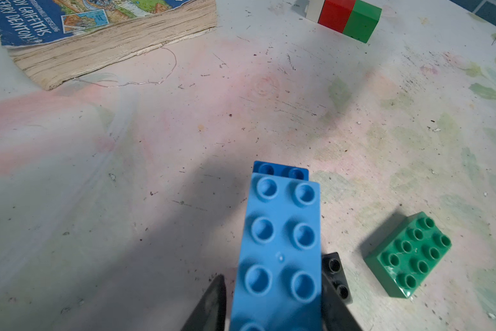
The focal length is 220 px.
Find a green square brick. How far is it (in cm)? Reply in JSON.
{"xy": [401, 262], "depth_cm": 16.6}
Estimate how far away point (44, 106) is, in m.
0.201
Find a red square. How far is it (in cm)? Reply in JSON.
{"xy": [339, 3], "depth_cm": 29.2}
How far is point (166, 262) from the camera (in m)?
0.158
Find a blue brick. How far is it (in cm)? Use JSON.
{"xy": [277, 293], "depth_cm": 7.3}
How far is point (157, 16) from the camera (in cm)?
22.7
